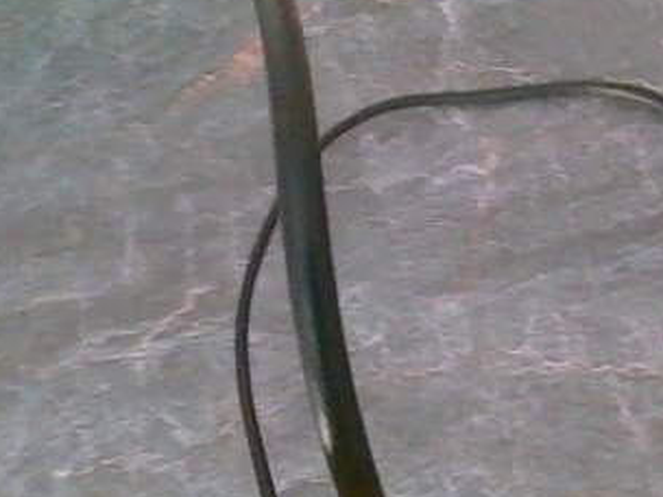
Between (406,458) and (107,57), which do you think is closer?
(406,458)

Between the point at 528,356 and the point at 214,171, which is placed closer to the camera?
the point at 528,356

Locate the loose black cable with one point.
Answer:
(304, 260)

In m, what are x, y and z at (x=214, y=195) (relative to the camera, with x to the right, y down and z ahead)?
(-0.032, -0.015, 0.247)

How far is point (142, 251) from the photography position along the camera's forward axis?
0.252 metres

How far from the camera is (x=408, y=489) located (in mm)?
195

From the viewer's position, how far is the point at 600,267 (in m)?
0.191

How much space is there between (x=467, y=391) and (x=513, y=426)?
14mm

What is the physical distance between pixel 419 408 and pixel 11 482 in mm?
123

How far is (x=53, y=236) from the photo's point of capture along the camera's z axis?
26.9 centimetres

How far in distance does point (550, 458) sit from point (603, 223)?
55 millimetres

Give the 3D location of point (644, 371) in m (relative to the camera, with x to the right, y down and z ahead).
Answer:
(0.068, 0.027, 0.179)

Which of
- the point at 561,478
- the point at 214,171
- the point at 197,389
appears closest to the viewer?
the point at 561,478

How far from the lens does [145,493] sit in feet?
0.742

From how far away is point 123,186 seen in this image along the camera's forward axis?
26.3cm

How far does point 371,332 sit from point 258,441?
0.131ft

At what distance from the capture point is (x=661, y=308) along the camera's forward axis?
0.182m

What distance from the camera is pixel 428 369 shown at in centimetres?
20.2
